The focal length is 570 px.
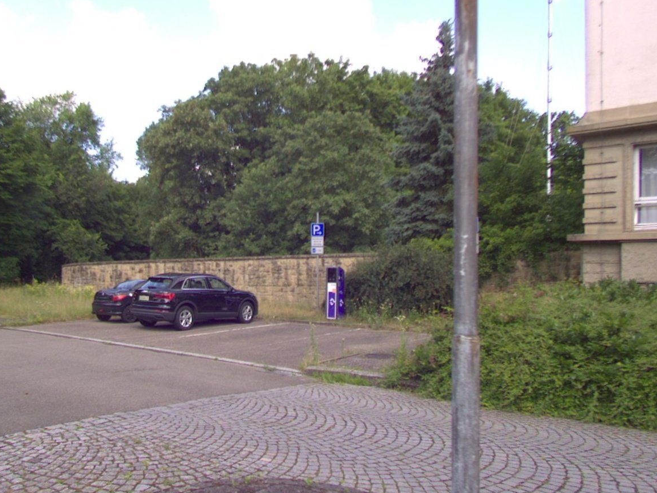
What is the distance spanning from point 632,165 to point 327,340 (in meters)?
7.80

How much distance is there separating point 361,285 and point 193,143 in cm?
2833

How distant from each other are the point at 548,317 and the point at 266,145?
39813 millimetres

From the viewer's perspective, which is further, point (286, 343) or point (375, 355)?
point (286, 343)

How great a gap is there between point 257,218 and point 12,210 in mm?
29861

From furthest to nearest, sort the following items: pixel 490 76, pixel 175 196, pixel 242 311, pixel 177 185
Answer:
1. pixel 175 196
2. pixel 177 185
3. pixel 242 311
4. pixel 490 76

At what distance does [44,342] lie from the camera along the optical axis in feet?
40.7

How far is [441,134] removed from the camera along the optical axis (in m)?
21.6

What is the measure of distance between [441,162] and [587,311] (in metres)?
13.2

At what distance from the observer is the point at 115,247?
7450 centimetres

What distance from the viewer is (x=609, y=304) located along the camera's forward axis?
356 inches

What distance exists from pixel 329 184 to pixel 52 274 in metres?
40.6

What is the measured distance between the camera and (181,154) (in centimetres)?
4484

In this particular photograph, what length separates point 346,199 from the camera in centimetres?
3289

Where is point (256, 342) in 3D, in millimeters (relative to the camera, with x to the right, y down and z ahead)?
(-1751, 2256, 13548)

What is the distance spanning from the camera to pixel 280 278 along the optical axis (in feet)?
75.5

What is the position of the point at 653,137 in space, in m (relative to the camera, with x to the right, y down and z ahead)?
(6.93, -2.29, 13.69)

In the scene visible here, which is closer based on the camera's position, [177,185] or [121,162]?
[177,185]

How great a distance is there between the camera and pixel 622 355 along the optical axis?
7.43 meters

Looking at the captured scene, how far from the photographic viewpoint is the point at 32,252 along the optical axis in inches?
2199

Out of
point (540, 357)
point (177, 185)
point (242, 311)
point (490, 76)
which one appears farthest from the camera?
point (177, 185)

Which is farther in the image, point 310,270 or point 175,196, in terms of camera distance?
point 175,196

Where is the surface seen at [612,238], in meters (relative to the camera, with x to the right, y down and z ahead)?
(6.15, -0.17, 13.76)
